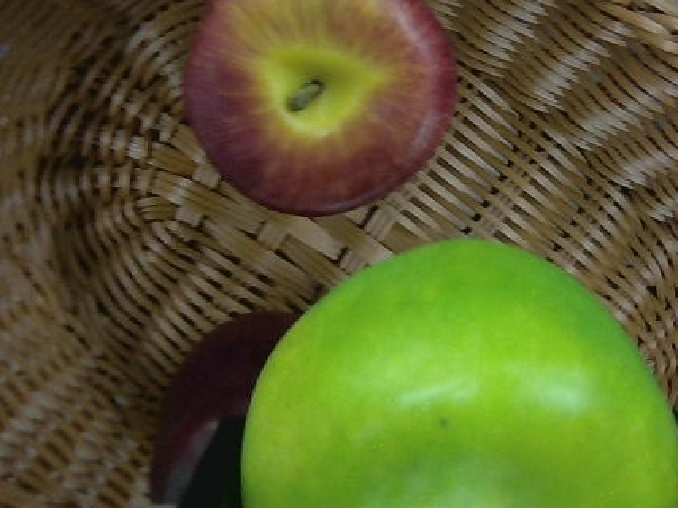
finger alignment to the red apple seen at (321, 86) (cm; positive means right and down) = [-3.2, -7.6]
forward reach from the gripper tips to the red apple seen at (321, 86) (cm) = 4.0
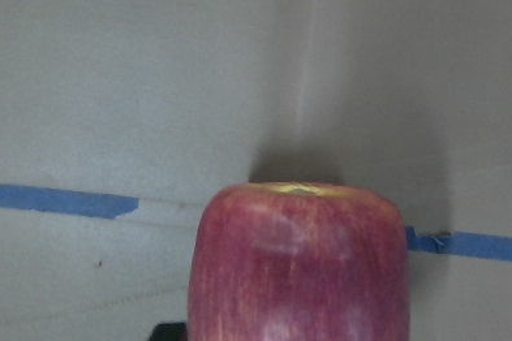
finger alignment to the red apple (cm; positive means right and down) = [-1.9, -0.8]
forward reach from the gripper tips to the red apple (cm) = 1.7
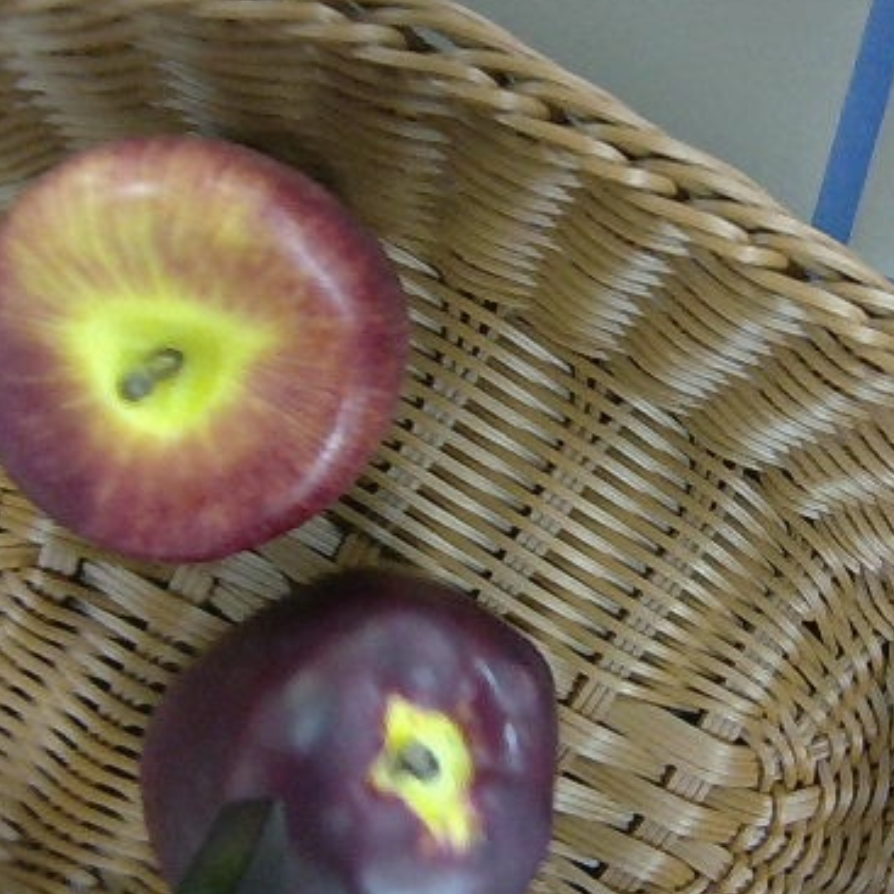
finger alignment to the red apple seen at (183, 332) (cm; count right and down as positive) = [-6.9, -6.7]
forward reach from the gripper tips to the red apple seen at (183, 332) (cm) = 3.0
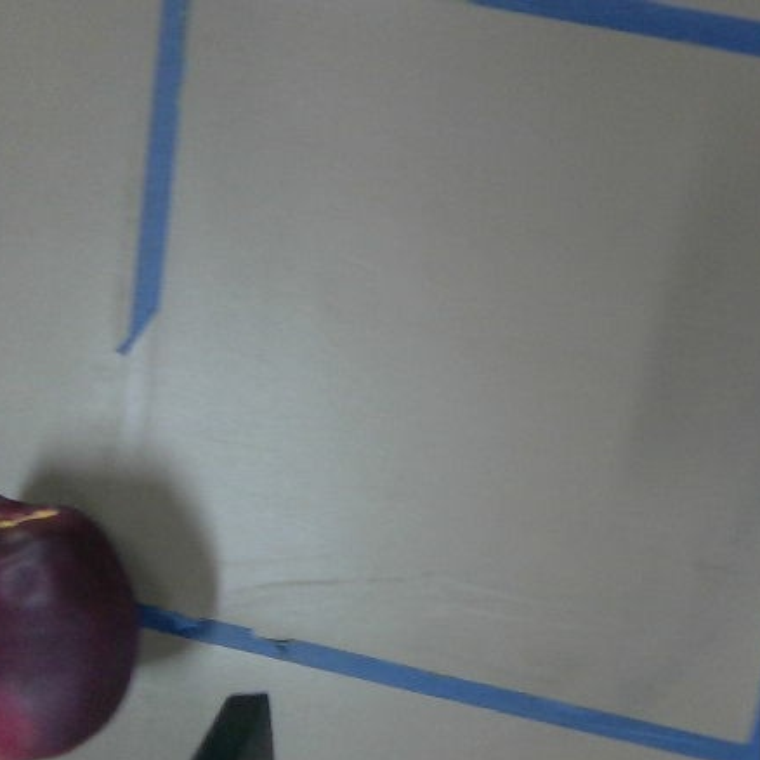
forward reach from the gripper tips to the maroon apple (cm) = 10.6
